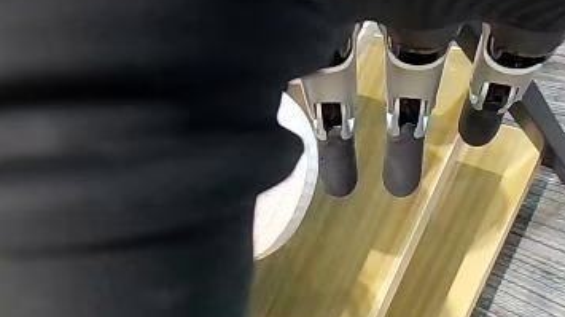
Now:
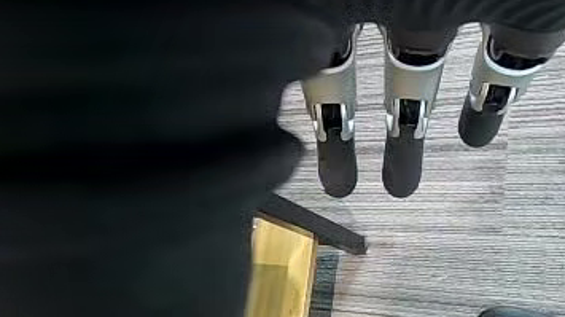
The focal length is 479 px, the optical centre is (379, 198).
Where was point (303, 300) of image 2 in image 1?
[509, 216]
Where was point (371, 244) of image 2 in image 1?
out of view
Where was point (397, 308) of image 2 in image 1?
out of view
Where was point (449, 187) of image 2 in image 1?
out of view
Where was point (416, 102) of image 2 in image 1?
on the gripper
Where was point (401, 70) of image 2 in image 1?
on the gripper
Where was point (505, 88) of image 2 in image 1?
on the gripper
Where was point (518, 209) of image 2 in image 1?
out of view
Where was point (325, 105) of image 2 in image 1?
on the gripper
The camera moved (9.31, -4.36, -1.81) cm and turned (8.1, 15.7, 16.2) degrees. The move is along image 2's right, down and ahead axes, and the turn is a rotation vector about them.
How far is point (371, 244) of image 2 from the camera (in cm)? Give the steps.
Match in image 1: out of view, so can't triangulate
Depth ≈ 62.8 cm
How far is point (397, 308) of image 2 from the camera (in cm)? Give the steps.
Match in image 1: out of view, so can't triangulate
Depth ≈ 59.6 cm
